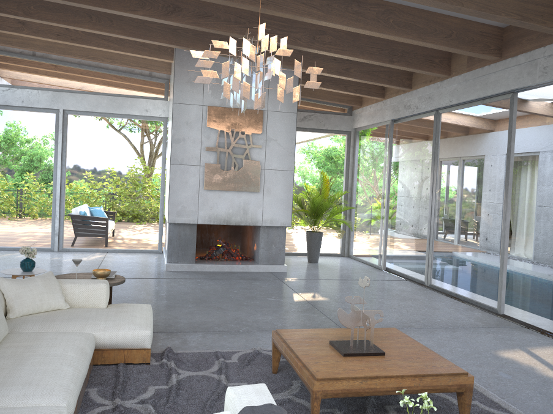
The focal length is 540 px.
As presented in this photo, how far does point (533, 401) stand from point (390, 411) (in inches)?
45.0

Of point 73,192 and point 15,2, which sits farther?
point 73,192

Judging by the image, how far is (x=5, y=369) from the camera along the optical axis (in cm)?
318

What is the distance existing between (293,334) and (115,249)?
24.0 feet

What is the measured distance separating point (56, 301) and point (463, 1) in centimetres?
459

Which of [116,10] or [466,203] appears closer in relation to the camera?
[116,10]

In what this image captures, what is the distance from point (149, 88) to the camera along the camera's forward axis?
10.6m

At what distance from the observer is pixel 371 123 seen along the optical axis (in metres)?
10.5

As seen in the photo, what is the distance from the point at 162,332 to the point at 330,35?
446cm

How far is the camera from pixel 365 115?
35.5 ft

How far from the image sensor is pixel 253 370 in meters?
4.25

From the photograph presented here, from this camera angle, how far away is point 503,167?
6723mm

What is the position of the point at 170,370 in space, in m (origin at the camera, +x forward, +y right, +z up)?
(4.14, -0.80, -1.24)

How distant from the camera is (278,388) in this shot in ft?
12.8

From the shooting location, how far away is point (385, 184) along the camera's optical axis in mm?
9910

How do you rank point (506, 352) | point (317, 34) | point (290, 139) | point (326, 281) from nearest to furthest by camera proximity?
point (506, 352)
point (317, 34)
point (326, 281)
point (290, 139)

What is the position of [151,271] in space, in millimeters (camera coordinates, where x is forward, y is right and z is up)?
(8571, -1964, -1020)

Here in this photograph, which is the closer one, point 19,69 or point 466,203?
point 466,203

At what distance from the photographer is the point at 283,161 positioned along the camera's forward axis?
29.7ft

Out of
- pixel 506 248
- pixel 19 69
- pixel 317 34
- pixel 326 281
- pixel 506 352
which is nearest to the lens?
pixel 506 352

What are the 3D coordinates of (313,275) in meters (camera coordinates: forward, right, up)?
(8.96, 0.62, -1.13)

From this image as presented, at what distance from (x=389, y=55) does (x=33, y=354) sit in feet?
19.4

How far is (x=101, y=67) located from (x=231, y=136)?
336 cm
